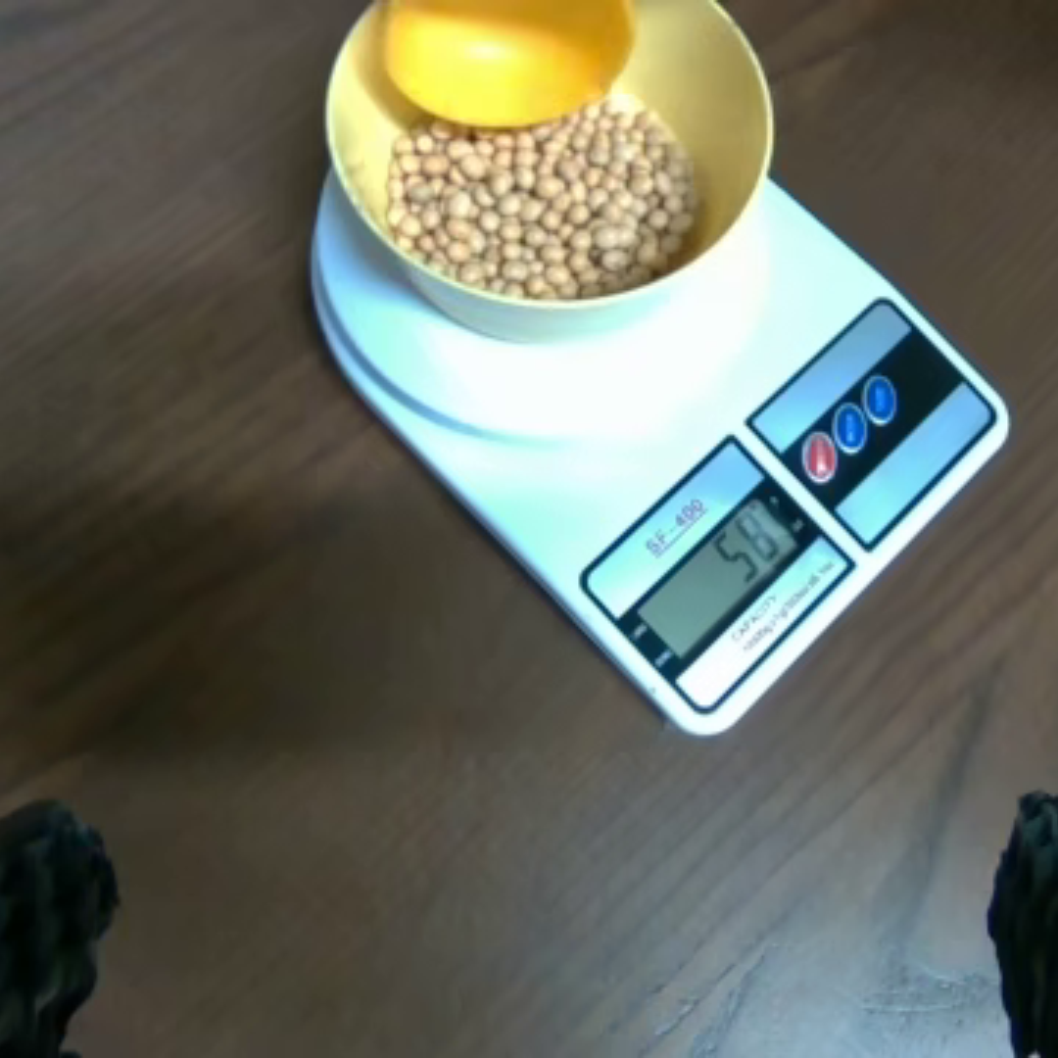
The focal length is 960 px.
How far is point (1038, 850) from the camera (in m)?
0.090
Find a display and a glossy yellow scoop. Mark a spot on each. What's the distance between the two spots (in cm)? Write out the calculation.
Display: at (739, 559), depth ~ 28.7 cm
Glossy yellow scoop: at (498, 63), depth ~ 26.3 cm
Gap in the image plane ~ 15.5 cm
Depth gap = 28.7 - 26.3 = 2.4 cm
Total distance = sqrt(gap in the image plane**2 + depth gap**2) = sqrt(15.5**2 + 2.4**2) = 15.7 cm
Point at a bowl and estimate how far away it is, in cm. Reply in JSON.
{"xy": [692, 77], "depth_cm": 27.7}
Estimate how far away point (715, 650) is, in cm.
27.8
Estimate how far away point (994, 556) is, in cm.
30.8
